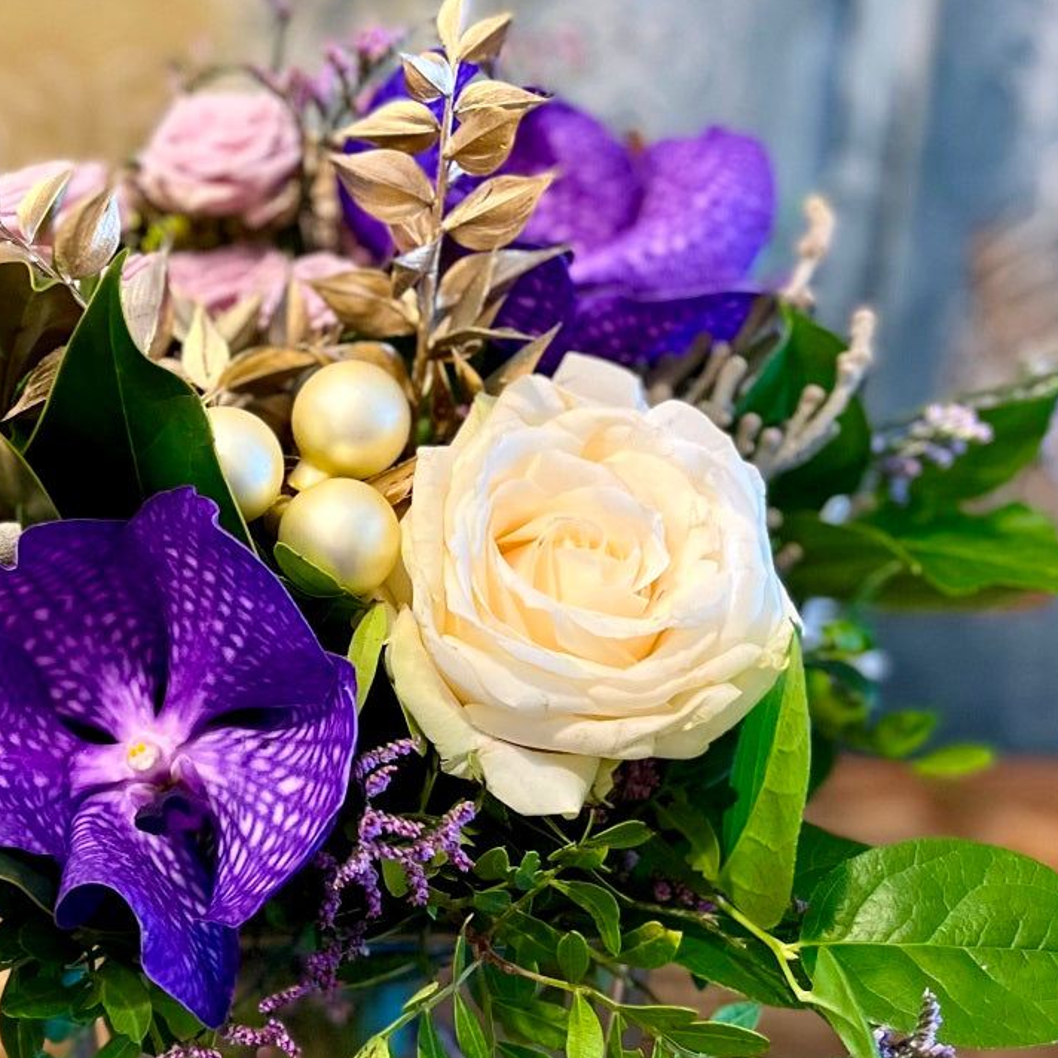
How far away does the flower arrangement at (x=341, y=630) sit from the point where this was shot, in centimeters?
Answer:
Estimated at 32.6 centimeters.
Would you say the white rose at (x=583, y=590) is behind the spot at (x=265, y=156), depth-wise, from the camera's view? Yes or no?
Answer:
no
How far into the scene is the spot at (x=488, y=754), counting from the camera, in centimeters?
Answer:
Close to 30.5 centimeters.
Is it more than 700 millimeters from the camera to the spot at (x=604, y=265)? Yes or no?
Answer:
no
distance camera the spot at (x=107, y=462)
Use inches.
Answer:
Estimated at 12.6 inches.
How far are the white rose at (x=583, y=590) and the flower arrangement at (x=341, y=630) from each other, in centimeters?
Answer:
Just about 4.3 centimeters.
